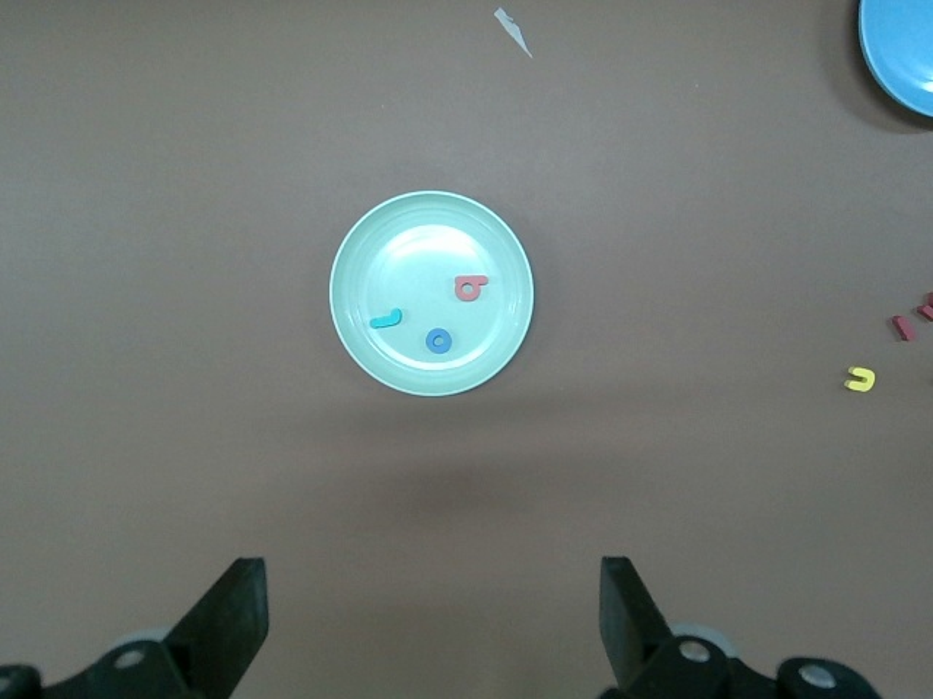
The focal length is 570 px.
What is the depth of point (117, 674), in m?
0.099
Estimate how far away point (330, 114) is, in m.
0.545
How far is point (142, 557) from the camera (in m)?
0.616
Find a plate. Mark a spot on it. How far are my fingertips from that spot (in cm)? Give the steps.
Where the fingertips would meet: at (435, 569), depth: about 16.4 cm
Plate: at (432, 284), depth: about 56.5 cm
Ahead = object depth - fingertip depth = 56.5 - 16.4 = 40.1 cm
Right of the fingertips: about -2.8 cm
Down from the fingertips: about -13.3 cm
Total distance = sqrt(ahead^2 + right^2 + down^2) = sqrt(40.1^2 + (-2.8)^2 + (-13.3)^2) = 42.3 cm
